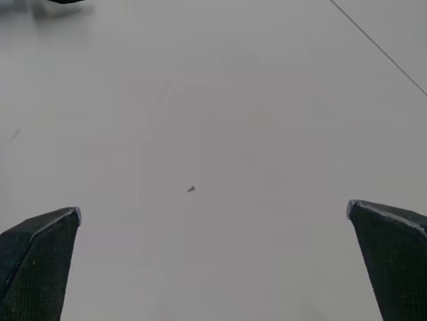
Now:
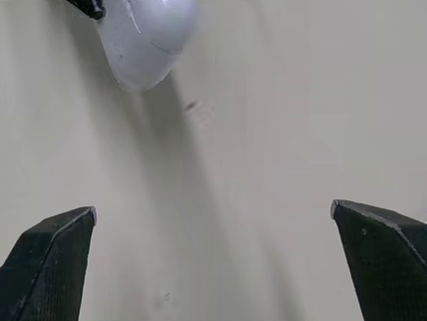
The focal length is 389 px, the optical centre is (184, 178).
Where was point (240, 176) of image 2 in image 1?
[240, 247]
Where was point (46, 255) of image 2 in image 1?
on the gripper
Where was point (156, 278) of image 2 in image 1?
out of view
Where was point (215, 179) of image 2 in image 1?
[219, 253]
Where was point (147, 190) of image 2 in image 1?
[164, 271]
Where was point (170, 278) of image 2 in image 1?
out of view
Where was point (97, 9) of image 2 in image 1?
moved
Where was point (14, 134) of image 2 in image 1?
hidden
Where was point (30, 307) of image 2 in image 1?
on the gripper
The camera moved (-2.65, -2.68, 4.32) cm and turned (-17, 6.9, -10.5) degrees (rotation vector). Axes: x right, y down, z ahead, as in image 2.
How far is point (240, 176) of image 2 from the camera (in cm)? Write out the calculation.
Match in image 1: (240, 247)
Lens distortion: small
Corrected for the turn = (240, 247) rotated by (17, -6.9, 10.5) degrees = (190, 136)
Parallax in x = 190 − 240 = -50 px
Pixels from centre = 190 − 184 = 6 px
Depth = (focal length × move right − pixels from centre × move ahead) / parallax = (389 × (-2.65) − 6 × 4.32) / (-50) = (-1030.85 − 25.92) / (-50) = -1056.77 / (-50) = 21.1 cm
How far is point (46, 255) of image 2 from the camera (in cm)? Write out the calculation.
Match in image 1: it moves with the camera, so can't triangulate
Estimated depth ≈ 7.0 cm
